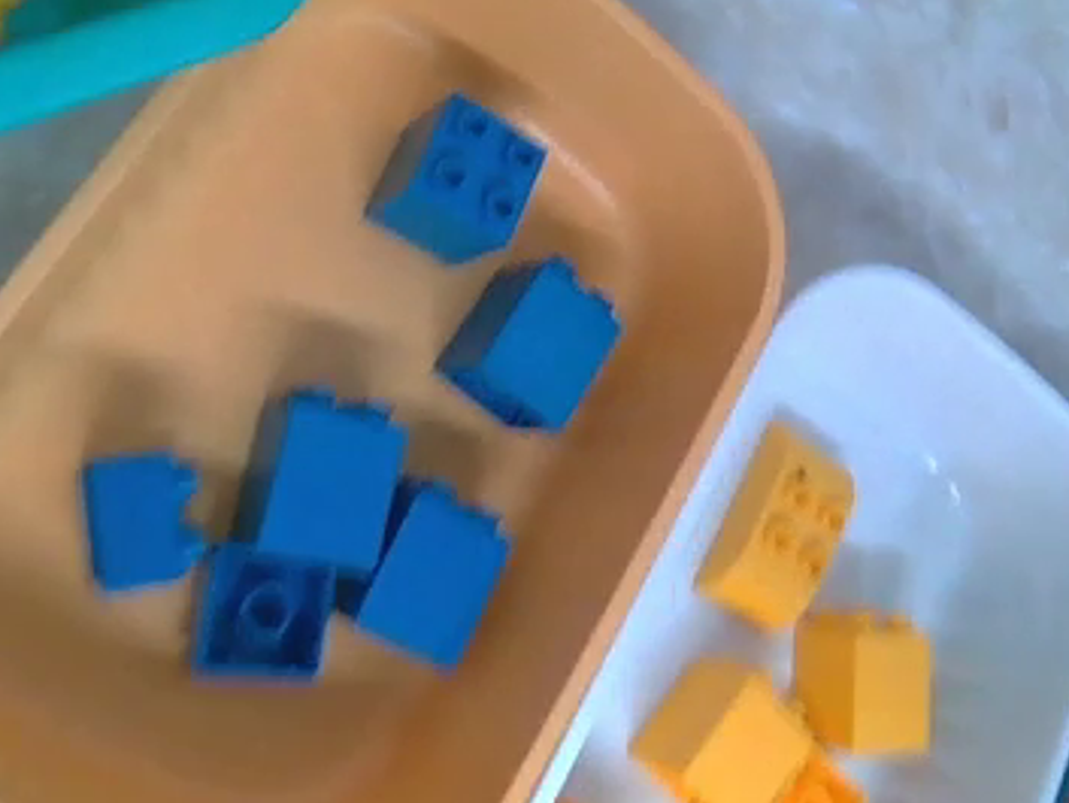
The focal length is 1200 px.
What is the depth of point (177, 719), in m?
0.311
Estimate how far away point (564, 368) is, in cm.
33.7
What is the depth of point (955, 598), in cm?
42.2
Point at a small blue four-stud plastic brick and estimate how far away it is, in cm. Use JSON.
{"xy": [461, 174], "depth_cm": 31.8}
